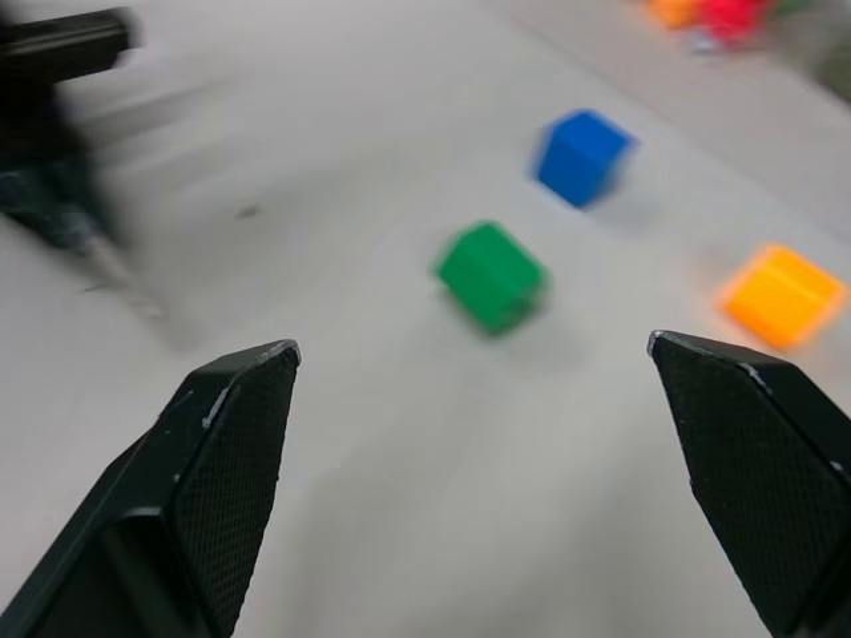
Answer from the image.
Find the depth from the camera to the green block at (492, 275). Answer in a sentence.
From the lens, the green block at (492, 275) is about 0.178 metres away.
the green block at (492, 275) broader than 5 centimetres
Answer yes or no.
no
